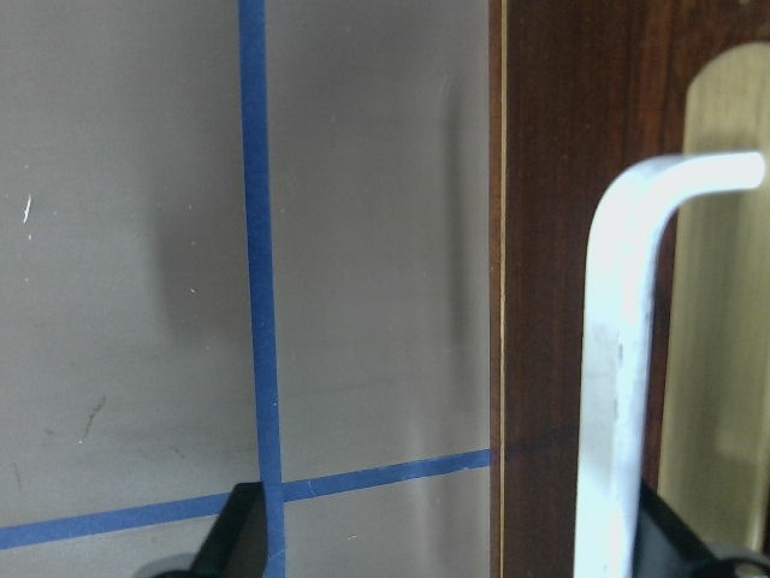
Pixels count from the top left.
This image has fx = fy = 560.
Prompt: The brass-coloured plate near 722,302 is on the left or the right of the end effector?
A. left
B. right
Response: B

